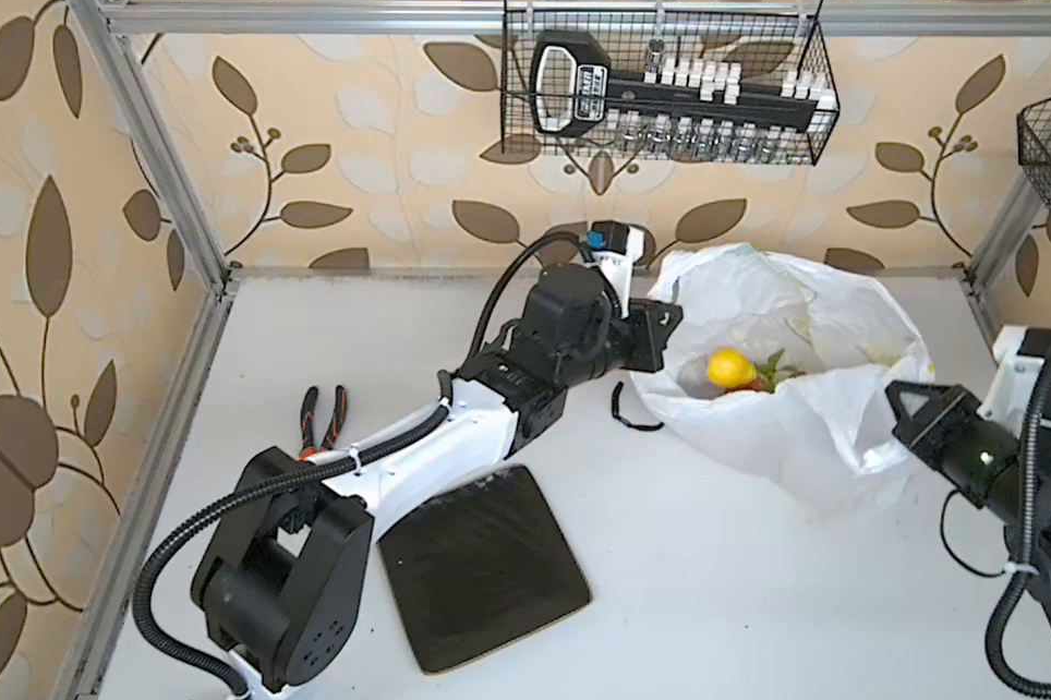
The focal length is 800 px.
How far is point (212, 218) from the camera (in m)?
1.202
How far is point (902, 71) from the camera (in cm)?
99.5
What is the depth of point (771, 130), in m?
0.877
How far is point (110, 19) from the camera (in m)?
0.939
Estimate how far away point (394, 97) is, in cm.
103.7
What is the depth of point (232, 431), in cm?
106.0
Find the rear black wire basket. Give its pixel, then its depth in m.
(752, 87), 0.837 m
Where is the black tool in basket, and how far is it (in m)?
(575, 93), 0.867 m
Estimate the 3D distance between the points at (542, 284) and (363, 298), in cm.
62.3
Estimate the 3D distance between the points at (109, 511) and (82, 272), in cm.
30.3
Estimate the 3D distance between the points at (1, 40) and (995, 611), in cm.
101.5
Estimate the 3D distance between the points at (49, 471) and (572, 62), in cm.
72.5
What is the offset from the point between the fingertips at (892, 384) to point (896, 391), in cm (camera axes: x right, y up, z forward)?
-0.3, -0.6, -1.6
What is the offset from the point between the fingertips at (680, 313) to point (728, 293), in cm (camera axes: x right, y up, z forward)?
6.4, 2.5, 5.7
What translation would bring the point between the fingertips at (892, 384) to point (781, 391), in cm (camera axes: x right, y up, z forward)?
-7.6, -1.2, 9.7
